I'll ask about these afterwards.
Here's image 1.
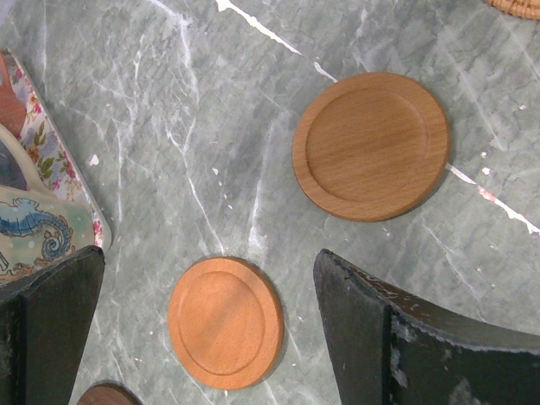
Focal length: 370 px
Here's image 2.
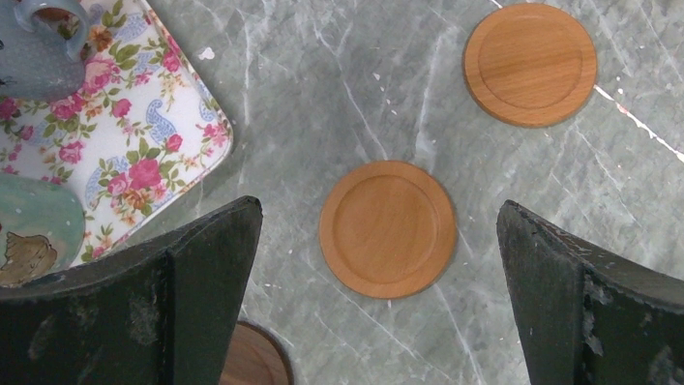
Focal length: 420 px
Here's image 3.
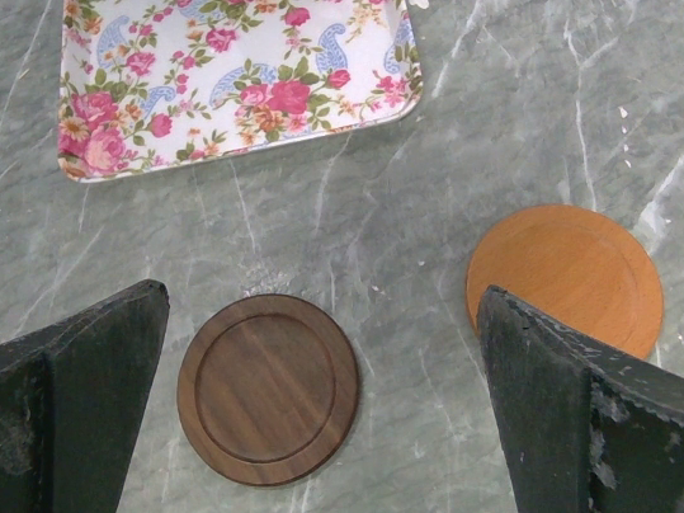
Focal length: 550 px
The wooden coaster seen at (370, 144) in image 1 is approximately 88 mm in width.
